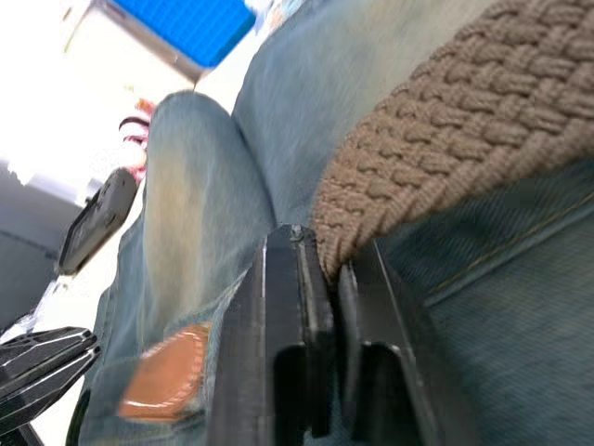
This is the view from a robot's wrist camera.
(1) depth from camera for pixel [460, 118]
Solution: 6.3 cm
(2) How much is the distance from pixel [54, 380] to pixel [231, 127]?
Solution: 16.2 cm
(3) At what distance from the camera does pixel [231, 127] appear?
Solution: 22.6 cm
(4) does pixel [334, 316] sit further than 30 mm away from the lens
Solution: yep
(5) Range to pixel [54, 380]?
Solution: 16.6 cm
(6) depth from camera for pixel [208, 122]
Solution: 21.8 cm
